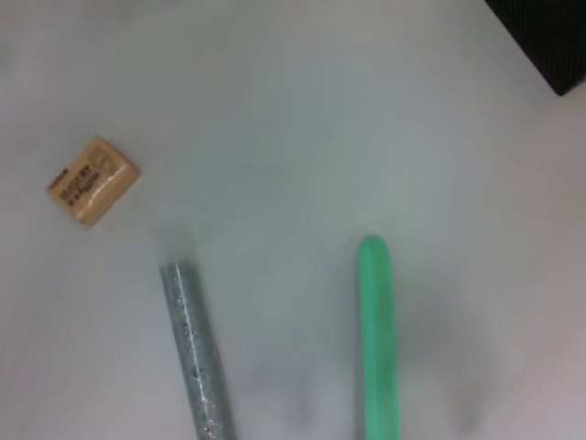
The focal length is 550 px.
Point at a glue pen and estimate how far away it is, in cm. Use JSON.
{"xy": [196, 354], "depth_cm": 21.5}
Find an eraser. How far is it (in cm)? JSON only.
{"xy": [92, 178], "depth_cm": 22.8}
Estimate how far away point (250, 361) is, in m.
0.22
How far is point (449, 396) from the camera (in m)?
0.21
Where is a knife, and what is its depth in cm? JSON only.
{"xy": [377, 338], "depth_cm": 20.7}
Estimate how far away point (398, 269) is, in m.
0.22
